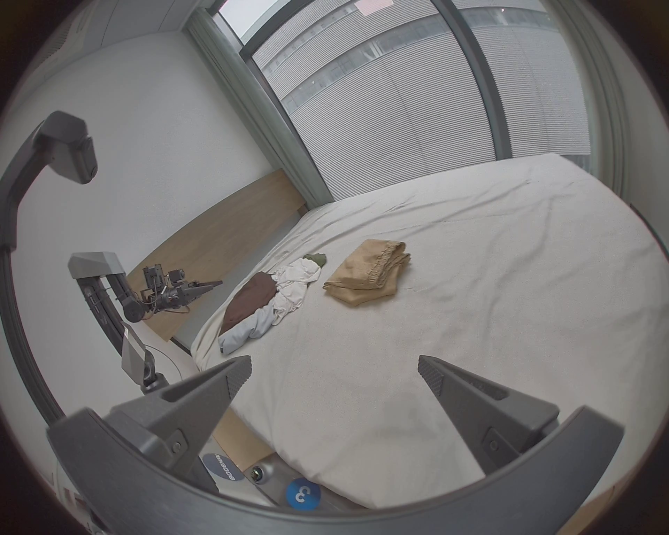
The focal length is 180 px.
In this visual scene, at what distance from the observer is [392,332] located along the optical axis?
14.89 inches

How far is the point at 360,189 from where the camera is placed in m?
1.414

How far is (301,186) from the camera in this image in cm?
148.5

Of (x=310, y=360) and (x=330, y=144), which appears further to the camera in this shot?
(x=330, y=144)

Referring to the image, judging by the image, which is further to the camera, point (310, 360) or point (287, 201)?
point (287, 201)

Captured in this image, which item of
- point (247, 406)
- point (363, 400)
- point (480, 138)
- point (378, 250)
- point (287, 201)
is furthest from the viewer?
point (287, 201)

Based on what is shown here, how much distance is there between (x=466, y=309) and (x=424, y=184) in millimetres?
848

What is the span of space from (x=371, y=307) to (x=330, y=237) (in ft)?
1.770

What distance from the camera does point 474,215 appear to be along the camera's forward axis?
20.05 inches

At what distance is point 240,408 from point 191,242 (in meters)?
0.935

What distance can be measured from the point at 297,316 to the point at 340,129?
134.9 cm

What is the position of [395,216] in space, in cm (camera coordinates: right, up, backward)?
(27.9, 23.3, -76.9)

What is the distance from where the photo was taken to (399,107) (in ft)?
2.963

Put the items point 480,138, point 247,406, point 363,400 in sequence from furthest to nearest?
1. point 480,138
2. point 247,406
3. point 363,400

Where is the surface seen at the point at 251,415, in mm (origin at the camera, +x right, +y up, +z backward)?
(-209, -372, -354)

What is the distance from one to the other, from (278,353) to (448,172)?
1.245m

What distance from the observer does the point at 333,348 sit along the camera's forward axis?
42.1cm

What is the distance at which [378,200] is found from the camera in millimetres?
1035

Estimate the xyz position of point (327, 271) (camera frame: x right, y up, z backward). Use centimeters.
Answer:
(-2.3, -1.1, -70.3)

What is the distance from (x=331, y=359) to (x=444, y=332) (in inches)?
10.06

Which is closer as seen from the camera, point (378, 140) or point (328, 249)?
point (328, 249)

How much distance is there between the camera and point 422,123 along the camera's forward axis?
92.0 cm

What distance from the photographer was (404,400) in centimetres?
25.8
